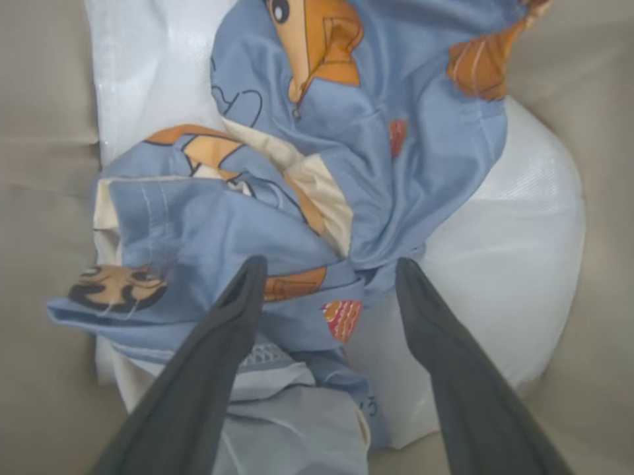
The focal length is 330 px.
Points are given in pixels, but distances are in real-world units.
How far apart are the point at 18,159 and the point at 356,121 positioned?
16.0cm

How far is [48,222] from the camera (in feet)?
0.575

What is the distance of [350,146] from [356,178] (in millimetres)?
15

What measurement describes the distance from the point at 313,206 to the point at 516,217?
0.323ft

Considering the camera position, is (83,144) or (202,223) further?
(83,144)

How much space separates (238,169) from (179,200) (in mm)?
28

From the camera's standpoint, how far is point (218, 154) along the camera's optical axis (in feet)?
0.494

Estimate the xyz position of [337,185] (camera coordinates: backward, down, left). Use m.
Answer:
(-0.135, -0.022, -0.008)

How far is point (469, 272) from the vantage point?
160 mm

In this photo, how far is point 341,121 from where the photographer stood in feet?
0.453

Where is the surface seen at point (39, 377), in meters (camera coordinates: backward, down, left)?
(-0.161, 0.067, 0.133)

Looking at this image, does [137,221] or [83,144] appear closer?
[137,221]

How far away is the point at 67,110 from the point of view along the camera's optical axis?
0.174 m

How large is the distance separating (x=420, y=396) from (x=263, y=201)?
12.0 cm

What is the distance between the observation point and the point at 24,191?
163 millimetres

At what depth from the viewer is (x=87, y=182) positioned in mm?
193

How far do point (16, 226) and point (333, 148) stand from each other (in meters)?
0.155

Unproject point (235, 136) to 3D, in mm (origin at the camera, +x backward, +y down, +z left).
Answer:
(-153, -46, 38)

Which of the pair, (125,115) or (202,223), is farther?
(125,115)

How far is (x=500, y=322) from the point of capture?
0.159m

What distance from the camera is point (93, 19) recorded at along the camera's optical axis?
0.148m
